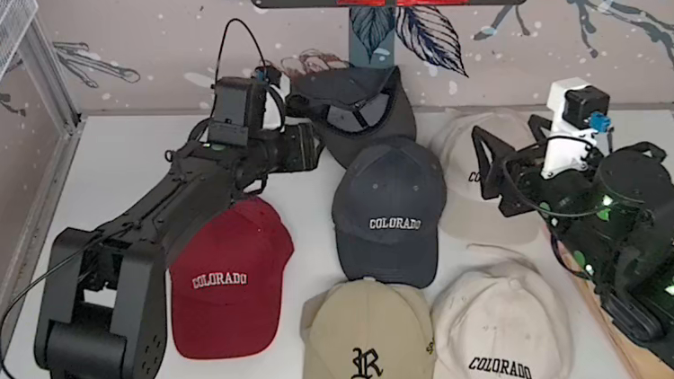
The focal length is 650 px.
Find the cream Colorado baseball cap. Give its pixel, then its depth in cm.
(504, 345), 86.2 cm
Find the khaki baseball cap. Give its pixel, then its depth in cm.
(368, 344), 85.8 cm
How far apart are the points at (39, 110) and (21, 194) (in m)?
0.160
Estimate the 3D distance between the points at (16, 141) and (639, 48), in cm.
112.3
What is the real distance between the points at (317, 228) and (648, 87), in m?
0.695
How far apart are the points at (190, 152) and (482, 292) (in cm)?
42.8
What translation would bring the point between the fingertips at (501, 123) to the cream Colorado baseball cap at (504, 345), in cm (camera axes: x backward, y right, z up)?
-14.3, 3.7, -28.3
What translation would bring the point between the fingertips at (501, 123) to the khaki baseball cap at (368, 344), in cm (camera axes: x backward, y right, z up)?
-13.9, -14.3, -28.1
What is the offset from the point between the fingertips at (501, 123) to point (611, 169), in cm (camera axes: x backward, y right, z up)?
18.1, 4.7, -5.0
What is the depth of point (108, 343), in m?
0.532
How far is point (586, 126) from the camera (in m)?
0.581
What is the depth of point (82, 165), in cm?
116.4
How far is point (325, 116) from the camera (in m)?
1.221
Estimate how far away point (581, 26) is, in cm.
117.2
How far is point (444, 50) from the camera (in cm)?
120.5
